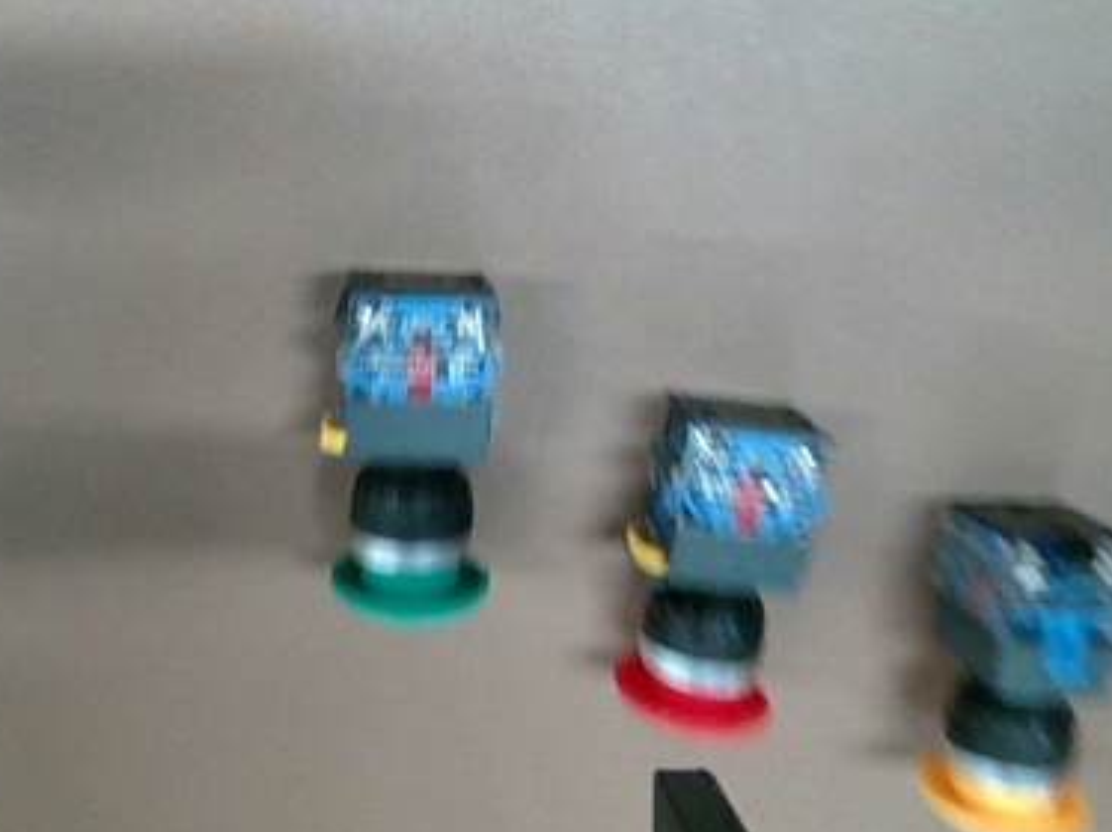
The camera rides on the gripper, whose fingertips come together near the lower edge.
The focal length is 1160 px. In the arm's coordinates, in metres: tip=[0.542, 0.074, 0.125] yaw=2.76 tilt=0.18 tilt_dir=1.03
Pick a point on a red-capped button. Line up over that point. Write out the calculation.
Red-capped button: pixel (718, 551)
Spot straight below the gripper: (350, 509)
Gap right in the image ≈ 0.083 m
Gap up in the image ≈ -0.011 m
Image right, in the arm's axes = (cos(yaw), sin(yaw)) = (cos(2.76), sin(2.76)) = (-0.928, 0.372)
Image up, in the arm's axes = (-sin(yaw), cos(yaw)) = (-0.372, -0.928)
Move = gap right × image right + gap up × image up = 0.083 × (-0.928, 0.372) + (-0.011) × (-0.372, -0.928) = (-0.073, 0.041) m
Target = tip + move = (0.542, 0.074) + (-0.073, 0.041) = (0.469, 0.115) m
Length of the move = √((-0.073)² + 0.041²) = 0.084 m
Lined up already (within 0.02 m)? 0.084 ≥ 0.02, so no
